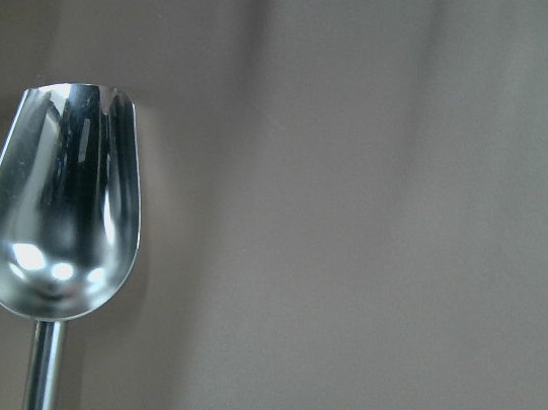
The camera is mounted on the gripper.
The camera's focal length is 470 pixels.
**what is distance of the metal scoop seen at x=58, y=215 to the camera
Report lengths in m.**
0.272

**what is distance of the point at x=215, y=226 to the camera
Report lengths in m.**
0.303

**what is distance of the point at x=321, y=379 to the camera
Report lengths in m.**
0.310

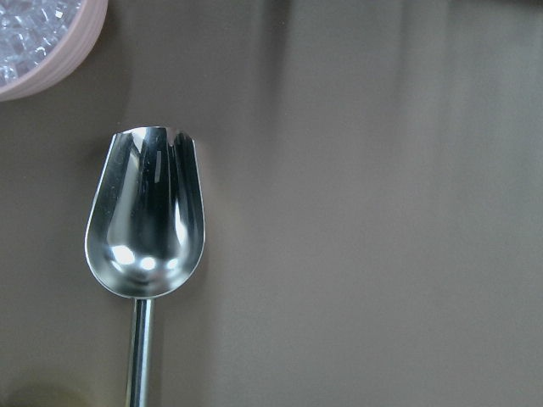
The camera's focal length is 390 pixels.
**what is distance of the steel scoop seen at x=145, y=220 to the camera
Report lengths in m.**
0.322

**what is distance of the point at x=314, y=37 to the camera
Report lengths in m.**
0.343

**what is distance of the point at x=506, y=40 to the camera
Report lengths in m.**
0.343

